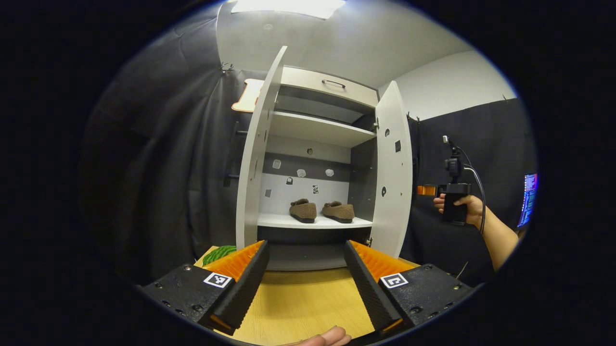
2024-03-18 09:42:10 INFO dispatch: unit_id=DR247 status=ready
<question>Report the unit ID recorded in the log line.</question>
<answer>The unit ID in the log line is DR247.</answer>
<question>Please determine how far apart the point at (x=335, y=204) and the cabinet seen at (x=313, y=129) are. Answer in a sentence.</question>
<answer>I'd say 385 mm.</answer>
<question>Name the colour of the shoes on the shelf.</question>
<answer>Brown</answer>
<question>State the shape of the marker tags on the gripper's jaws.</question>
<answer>Square</answer>
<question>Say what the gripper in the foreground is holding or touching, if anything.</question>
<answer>The gripper is open and isn't holding anything.</answer>
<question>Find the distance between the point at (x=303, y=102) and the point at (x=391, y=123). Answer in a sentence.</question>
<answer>I get 420 mm.</answer>
